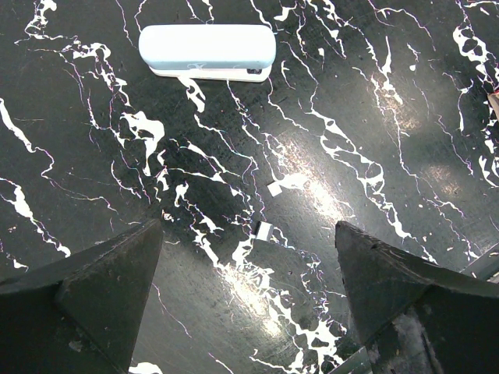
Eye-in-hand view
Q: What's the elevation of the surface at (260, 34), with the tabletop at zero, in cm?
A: 5 cm
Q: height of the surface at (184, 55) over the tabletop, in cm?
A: 4 cm
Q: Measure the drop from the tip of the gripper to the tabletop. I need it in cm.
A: 13 cm
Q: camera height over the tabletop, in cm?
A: 28 cm
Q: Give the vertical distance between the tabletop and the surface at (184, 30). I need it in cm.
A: 4 cm
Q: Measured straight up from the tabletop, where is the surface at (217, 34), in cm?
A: 5 cm
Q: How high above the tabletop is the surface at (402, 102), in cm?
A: 0 cm
